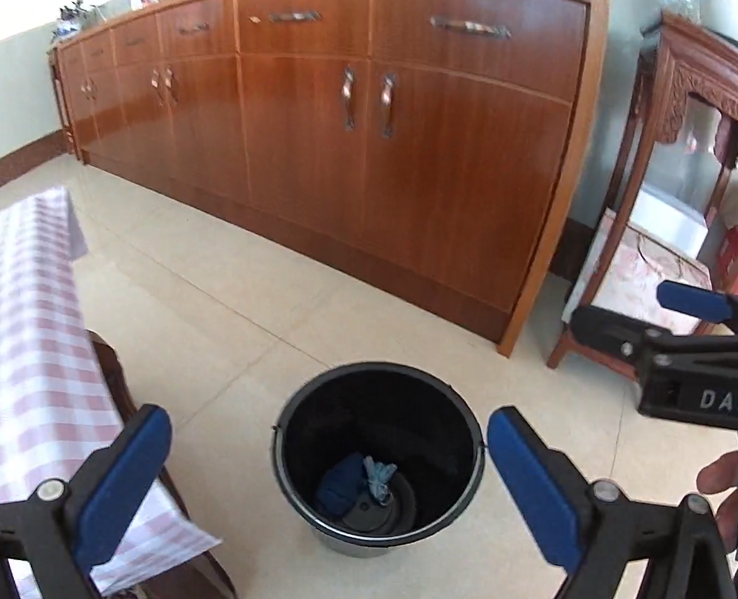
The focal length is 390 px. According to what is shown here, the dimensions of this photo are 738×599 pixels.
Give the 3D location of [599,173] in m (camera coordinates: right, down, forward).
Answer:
(0.647, -0.340, 0.884)

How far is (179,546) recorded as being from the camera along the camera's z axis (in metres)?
0.174

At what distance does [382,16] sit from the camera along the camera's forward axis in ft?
1.864

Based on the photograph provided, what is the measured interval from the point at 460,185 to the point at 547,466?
68.5 cm

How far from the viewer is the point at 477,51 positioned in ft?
1.743

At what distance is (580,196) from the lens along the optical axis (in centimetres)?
95.7

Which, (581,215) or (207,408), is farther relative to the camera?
(581,215)

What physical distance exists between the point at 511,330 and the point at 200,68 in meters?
1.056

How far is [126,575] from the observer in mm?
151

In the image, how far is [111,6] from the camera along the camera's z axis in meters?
1.328

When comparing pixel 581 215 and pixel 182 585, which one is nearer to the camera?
pixel 182 585

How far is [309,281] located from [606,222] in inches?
29.05

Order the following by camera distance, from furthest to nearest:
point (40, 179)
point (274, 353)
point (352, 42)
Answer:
1. point (40, 179)
2. point (274, 353)
3. point (352, 42)

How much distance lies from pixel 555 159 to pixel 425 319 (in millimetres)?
489

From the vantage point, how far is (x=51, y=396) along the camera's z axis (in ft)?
0.590

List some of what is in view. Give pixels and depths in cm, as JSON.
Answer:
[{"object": "light blue face mask", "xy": [379, 476], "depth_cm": 59.2}, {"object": "long wooden cabinet", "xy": [398, 142], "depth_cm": 71.5}, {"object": "dark blue cloth", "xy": [341, 489], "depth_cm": 56.8}, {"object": "carved wooden stand", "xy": [625, 212], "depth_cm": 56.0}, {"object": "pink checked cloth", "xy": [22, 374], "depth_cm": 18.2}, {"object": "black bin", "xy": [461, 425], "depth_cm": 45.7}]

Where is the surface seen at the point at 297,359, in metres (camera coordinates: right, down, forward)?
(-0.152, 0.129, 0.804)

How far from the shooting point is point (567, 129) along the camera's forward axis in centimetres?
53.1
